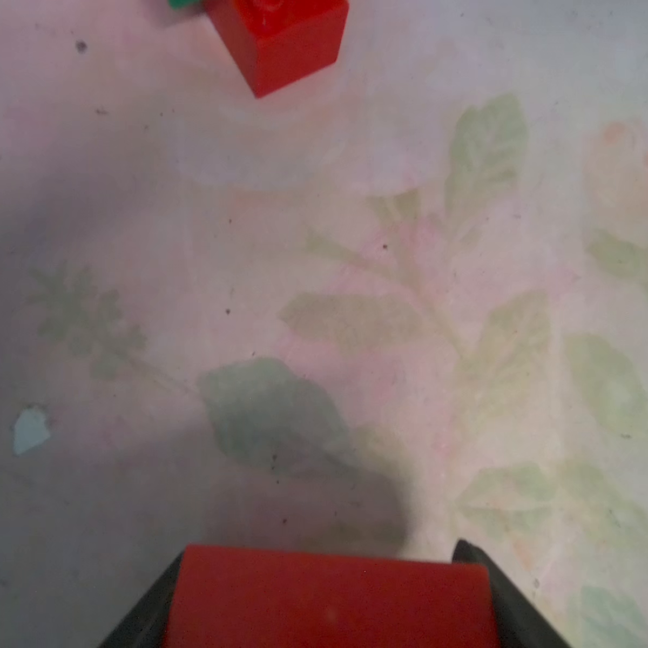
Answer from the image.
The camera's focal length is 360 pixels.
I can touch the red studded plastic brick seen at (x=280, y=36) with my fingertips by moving 0.013 m left, 0.113 m up and 0.060 m forward.
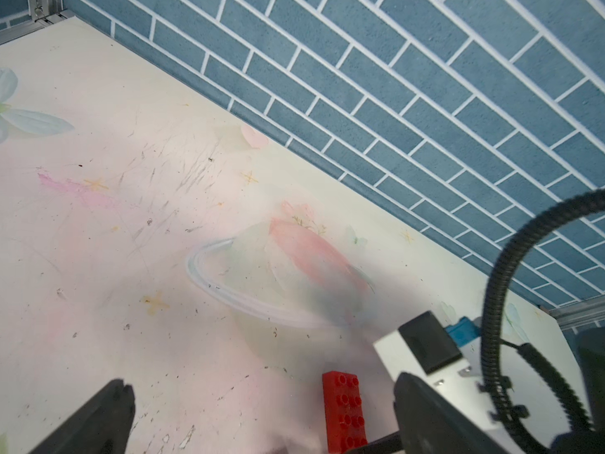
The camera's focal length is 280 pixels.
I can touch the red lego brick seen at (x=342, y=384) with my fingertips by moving 0.078 m right, 0.168 m down and 0.115 m forward.
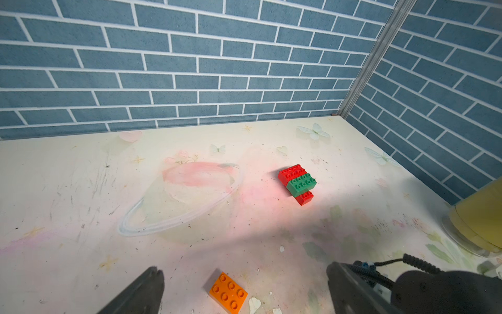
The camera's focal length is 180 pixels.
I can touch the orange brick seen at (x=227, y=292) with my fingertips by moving 0.025 m left, 0.174 m down and 0.087 m forward.
